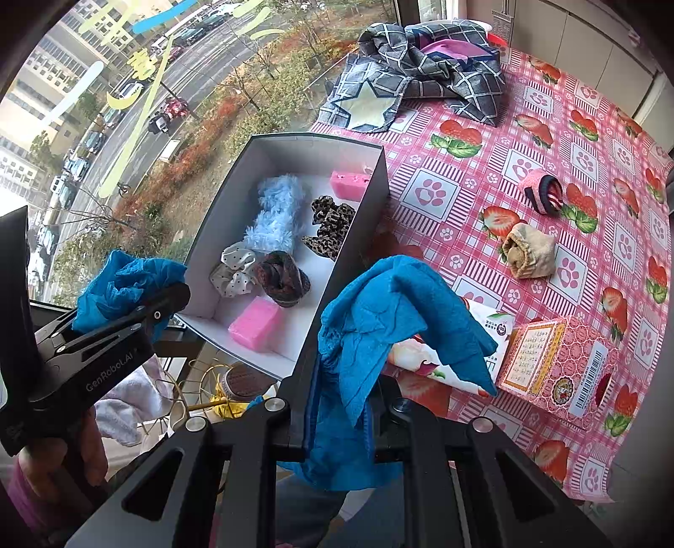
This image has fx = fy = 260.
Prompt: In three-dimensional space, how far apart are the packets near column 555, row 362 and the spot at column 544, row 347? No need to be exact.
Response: 29 mm

